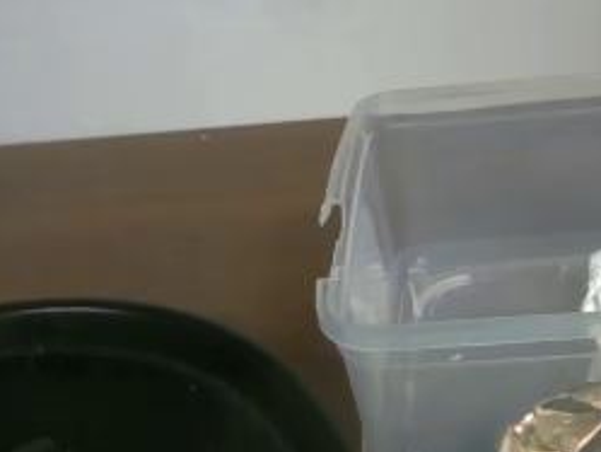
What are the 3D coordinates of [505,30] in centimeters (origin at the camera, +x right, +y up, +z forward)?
(15.7, 15.0, 57.7)

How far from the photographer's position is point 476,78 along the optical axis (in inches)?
23.66

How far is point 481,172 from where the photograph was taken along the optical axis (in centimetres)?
38.8

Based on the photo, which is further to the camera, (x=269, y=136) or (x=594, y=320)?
(x=269, y=136)

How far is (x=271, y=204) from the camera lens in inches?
20.81

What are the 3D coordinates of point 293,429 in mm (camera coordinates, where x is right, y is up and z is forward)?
(-1, -82, 326)

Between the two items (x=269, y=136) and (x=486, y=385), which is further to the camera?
(x=269, y=136)

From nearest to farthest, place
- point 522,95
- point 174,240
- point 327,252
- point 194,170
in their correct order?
point 522,95
point 327,252
point 174,240
point 194,170

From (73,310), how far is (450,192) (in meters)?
0.196

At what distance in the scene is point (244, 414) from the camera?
34.7 cm

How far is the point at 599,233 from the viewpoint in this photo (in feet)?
1.335

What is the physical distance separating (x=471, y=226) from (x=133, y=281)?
0.648ft

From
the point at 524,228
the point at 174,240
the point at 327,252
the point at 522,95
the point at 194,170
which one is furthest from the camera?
the point at 194,170

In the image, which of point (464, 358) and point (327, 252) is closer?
point (464, 358)

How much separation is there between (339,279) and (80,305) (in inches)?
8.02

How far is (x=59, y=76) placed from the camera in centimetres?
65.1

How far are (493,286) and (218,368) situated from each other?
0.462 ft

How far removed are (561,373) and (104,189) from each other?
0.427 metres

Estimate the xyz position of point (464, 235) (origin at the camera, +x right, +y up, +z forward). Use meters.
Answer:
(0.089, -0.005, 0.417)

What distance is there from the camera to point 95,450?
354 mm

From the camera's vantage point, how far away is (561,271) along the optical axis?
393 millimetres

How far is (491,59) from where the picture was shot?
1.938 ft

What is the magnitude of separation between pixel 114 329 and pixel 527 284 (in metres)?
0.205
